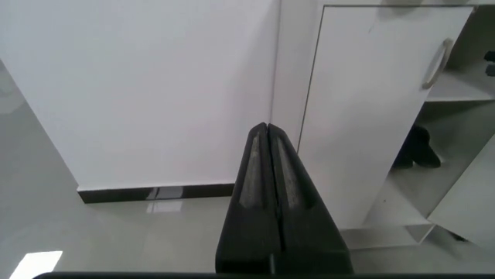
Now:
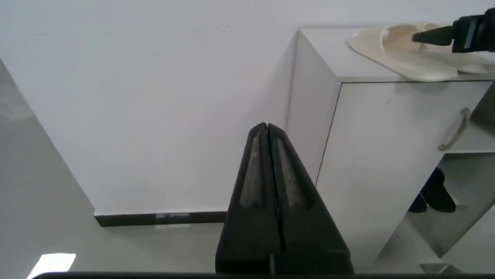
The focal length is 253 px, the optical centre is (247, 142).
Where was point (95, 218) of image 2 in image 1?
[78, 193]
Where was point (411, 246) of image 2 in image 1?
[399, 209]
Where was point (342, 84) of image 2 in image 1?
[324, 7]
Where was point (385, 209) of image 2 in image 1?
[372, 160]
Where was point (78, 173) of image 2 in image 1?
[59, 143]
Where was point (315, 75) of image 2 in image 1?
[299, 13]
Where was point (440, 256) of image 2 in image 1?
[426, 217]
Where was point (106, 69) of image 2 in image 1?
[85, 21]
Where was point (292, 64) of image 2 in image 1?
[277, 18]
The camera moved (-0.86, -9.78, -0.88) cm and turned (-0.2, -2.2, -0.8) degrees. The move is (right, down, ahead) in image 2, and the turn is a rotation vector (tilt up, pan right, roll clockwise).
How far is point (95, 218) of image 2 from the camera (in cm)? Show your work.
Match in image 1: (78, 193)
Lens distortion: small
Without the rotation = (78, 193) rotated by (0.2, 2.2, 0.8) degrees = (91, 189)
Parallax in y = 189 - 218 = -29 px
Pixels from centre = 189 - 142 = 47 px
Depth = (focal length * move down - pixels from centre * move ahead) / parallax = (253 * (-9.78) - 47 * (-0.88)) / (-29) = (-2474.34 - (-41.36)) / (-29) = -2432.98 / (-29) = 83.9 cm
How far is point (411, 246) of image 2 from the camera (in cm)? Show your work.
Match in image 1: (399, 209)
Lens distortion: small
Without the rotation = (399, 209) rotated by (0.2, 2.2, 0.8) degrees = (411, 212)
Parallax in y = 212 - 246 = -34 px
Pixels from centre = 212 - 142 = 70 px
Depth = (focal length * move down - pixels from centre * move ahead) / parallax = (253 * (-9.78) - 70 * (-0.88)) / (-34) = (-2474.34 - (-61.6)) / (-34) = -2412.74 / (-34) = 71.0 cm
